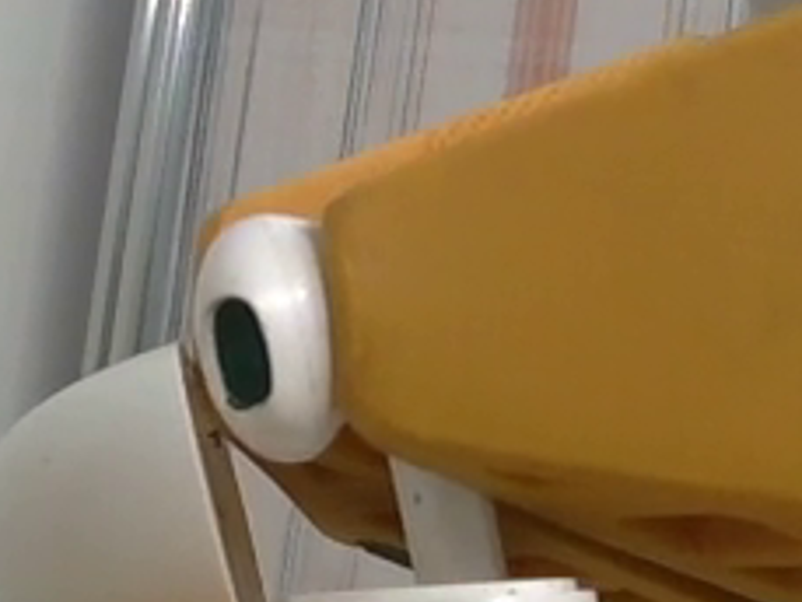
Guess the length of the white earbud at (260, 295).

1.6 cm

